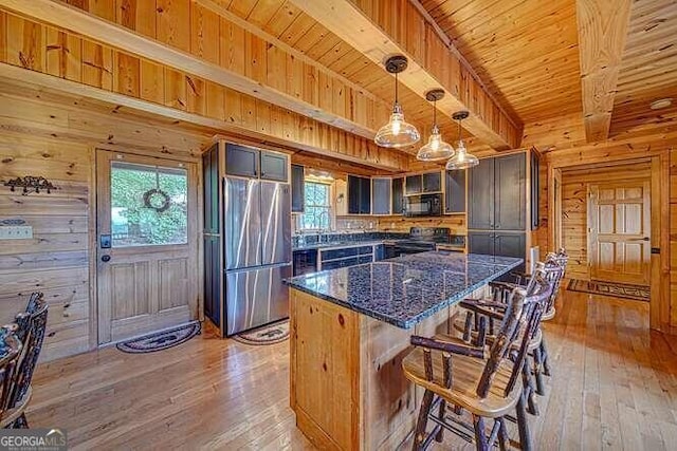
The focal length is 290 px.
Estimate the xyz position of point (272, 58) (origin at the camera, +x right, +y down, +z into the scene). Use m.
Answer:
(-0.50, -1.26, 2.16)

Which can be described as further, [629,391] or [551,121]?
[551,121]

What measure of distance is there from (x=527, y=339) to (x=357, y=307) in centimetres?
76

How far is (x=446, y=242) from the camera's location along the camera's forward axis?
16.3 feet

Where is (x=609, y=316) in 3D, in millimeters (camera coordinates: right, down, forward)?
(3521, 1181, 3715)

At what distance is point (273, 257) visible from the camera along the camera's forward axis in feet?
11.6

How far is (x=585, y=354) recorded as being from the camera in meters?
2.71

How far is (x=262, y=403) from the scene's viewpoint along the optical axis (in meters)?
2.01

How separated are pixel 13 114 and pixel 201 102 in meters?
1.62

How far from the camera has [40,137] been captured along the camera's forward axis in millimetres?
2645

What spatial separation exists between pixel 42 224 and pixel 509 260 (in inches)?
172

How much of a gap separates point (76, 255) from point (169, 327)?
4.03ft

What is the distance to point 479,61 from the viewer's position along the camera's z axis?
97.1 inches

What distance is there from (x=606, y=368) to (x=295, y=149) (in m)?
4.04

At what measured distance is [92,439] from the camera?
169 centimetres

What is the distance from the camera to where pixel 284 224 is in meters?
3.65

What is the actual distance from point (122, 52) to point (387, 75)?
7.07 feet

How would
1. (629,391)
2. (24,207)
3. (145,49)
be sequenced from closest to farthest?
(145,49), (629,391), (24,207)

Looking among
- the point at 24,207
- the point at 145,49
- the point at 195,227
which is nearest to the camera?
the point at 145,49

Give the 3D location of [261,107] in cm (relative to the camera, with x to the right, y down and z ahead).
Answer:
(-82, -127, 307)

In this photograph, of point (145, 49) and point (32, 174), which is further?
point (32, 174)

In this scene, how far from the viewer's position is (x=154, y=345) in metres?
2.94

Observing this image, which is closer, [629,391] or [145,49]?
[145,49]
